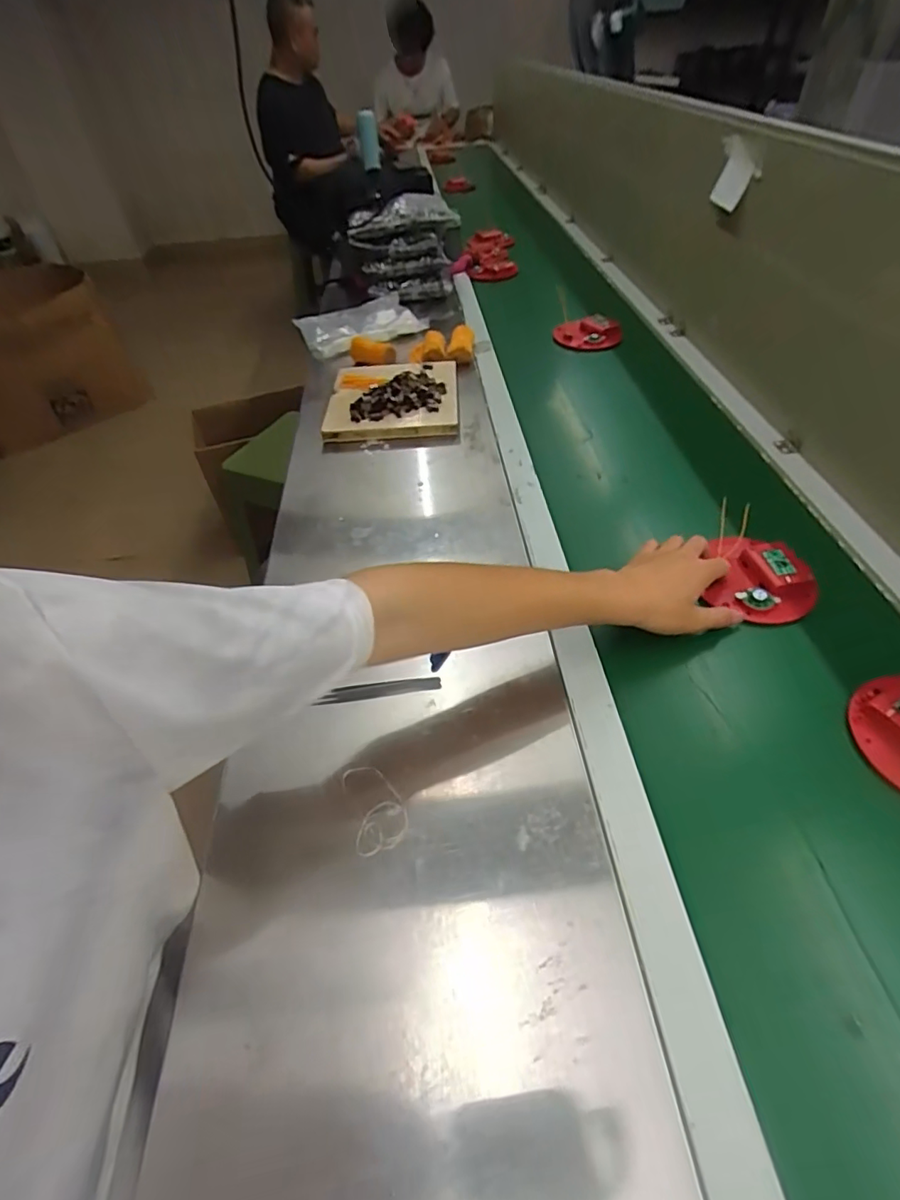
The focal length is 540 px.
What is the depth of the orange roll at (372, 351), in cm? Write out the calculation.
Opposite edges: (349, 351), (396, 352)
Actual span ≈ 8.3 cm
Span in the image = √((396 − 349)² + (352 − 351)²) = 47 px
Distance from the camera = focal length × actual span / span in the image = 540 × 8.3 / 47 = 95.4 cm
